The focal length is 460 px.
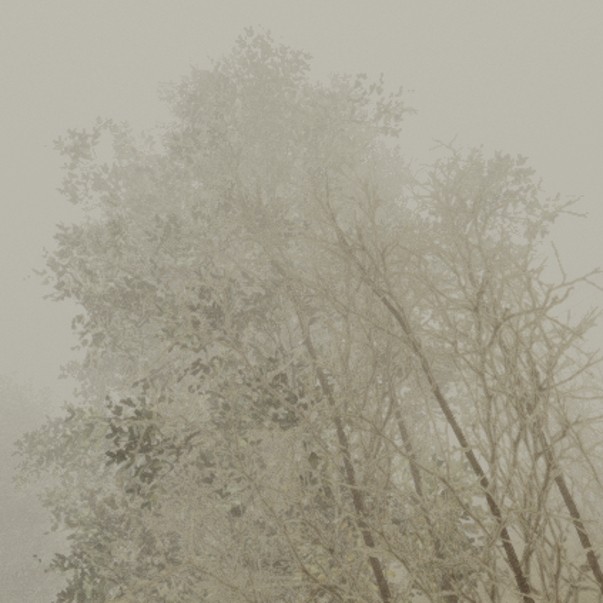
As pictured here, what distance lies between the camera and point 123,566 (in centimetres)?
1020

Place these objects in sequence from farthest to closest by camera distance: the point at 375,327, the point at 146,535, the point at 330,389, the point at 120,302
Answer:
the point at 146,535
the point at 120,302
the point at 330,389
the point at 375,327

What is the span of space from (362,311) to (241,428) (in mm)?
3800

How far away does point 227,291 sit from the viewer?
7.55 meters

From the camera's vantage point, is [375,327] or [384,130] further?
[384,130]

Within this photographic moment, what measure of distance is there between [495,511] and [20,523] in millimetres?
25827

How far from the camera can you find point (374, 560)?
581 centimetres

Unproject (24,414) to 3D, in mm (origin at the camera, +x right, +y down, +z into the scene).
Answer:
(-17513, 7044, 27875)

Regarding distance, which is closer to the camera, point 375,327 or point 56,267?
point 375,327

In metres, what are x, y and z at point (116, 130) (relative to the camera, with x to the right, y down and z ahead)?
(-5.85, -5.40, 13.62)

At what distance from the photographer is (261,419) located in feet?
25.6

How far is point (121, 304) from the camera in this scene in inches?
339

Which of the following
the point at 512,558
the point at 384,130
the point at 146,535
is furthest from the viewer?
the point at 384,130

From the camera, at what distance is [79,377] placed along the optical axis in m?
15.6

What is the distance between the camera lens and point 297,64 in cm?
1189

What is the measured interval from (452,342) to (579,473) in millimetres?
13146

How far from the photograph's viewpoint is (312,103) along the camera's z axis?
1090 cm

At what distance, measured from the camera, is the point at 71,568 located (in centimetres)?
874

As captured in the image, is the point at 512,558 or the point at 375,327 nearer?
the point at 512,558

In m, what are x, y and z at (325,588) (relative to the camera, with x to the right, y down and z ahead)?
(0.25, 3.27, 5.47)

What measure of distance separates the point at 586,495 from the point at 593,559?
12.2 meters

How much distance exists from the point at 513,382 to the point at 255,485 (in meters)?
3.31

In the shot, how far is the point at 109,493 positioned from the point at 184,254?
28.4ft
